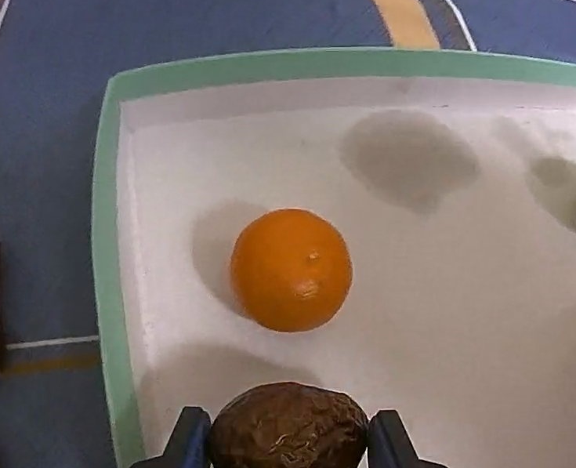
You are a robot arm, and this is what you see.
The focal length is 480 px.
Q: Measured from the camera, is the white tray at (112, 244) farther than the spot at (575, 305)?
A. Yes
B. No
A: B
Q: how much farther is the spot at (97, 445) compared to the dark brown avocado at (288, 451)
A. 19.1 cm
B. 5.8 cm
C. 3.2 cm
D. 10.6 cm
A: C
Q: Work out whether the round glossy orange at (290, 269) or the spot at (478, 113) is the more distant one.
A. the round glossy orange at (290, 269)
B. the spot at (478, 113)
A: B
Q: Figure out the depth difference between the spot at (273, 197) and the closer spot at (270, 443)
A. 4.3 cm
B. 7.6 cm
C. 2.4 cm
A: B
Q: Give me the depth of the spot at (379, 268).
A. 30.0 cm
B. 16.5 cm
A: B
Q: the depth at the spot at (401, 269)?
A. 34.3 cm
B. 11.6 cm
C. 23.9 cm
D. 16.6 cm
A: D
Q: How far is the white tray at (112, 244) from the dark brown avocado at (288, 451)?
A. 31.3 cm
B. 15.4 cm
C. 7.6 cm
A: C
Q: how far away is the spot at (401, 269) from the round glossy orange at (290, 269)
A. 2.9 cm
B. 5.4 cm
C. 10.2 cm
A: B
